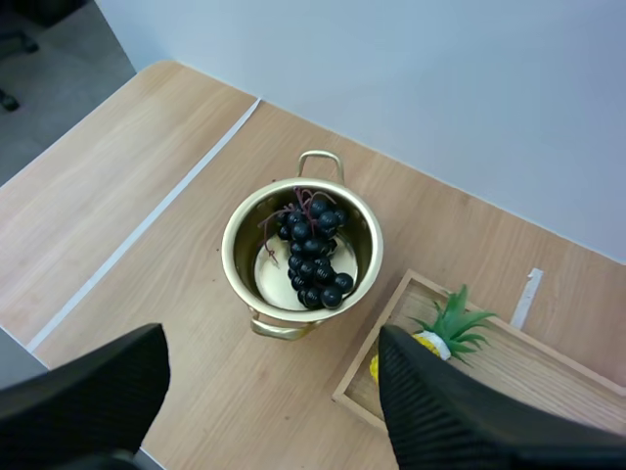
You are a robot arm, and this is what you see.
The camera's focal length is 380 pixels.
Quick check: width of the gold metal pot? 16.2 centimeters
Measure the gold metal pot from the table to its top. 9.5 centimeters
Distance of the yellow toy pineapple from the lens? 35.7 centimeters
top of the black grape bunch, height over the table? 8.2 centimeters
